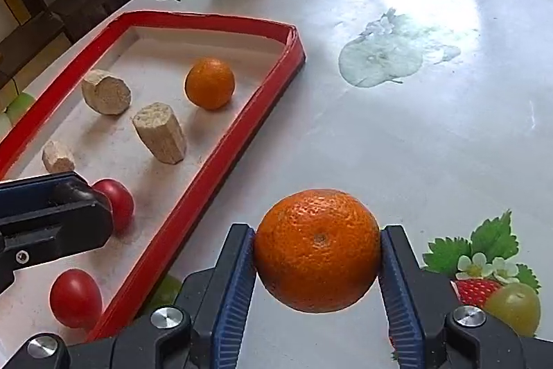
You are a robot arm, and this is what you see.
breadth of the orange located at (316, 251) - 3 cm
the orange located at (316, 251) observed depth - 11 cm
the orange located at (316, 251) ↔ the green fruit located at (516, 304) distance - 10 cm
proximity winner the green fruit located at (516, 304) vs the red-rimmed white tray located at (150, 51) - the green fruit
